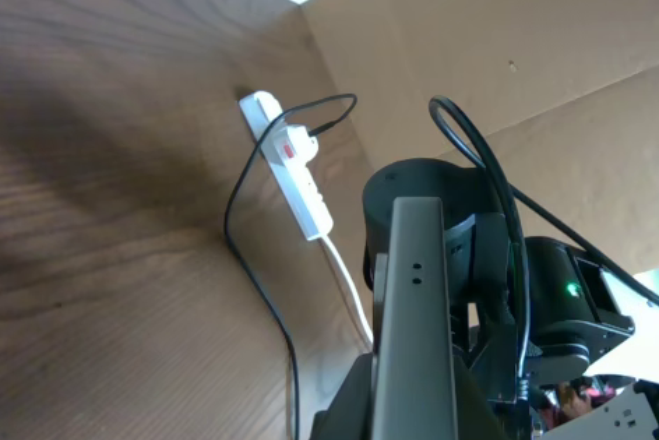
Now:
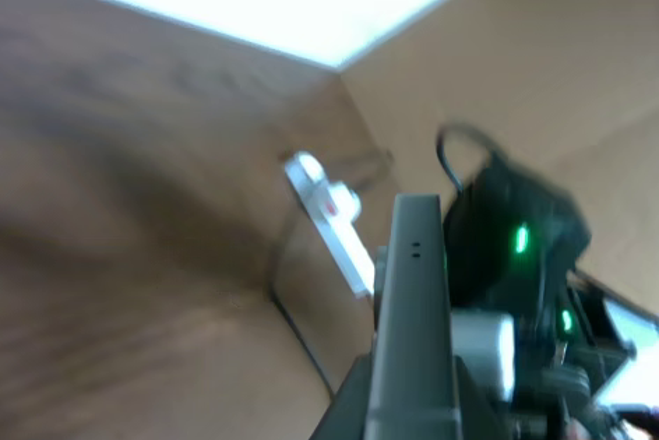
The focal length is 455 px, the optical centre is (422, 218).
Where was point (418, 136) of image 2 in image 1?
[382, 85]
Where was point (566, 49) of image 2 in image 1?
[541, 9]
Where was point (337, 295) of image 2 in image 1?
[289, 238]
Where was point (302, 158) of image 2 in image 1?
[260, 96]
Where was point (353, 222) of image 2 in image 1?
[309, 165]
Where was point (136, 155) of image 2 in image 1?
[69, 66]
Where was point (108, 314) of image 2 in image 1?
[33, 239]
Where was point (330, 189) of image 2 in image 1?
[289, 131]
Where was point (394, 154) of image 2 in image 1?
[356, 101]
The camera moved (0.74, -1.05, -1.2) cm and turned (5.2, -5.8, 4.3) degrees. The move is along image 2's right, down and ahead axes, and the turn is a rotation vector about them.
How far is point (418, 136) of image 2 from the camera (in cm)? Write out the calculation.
Match in image 1: (382, 85)
Lens distortion: small
Corrected for the turn = (382, 85) rotated by (-5.2, 5.8, -4.3) degrees = (420, 131)
Shift in y = 131 − 136 = -5 px, too small to triangulate
Depth ≈ 100.8 cm
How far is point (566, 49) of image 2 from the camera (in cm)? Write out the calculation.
Match in image 1: (541, 9)
Lens distortion: small
Corrected for the turn = (541, 9) rotated by (-5.2, 5.8, -4.3) degrees = (572, 42)
Shift in y = 42 − 49 = -7 px, too small to triangulate
Depth ≈ 88.0 cm
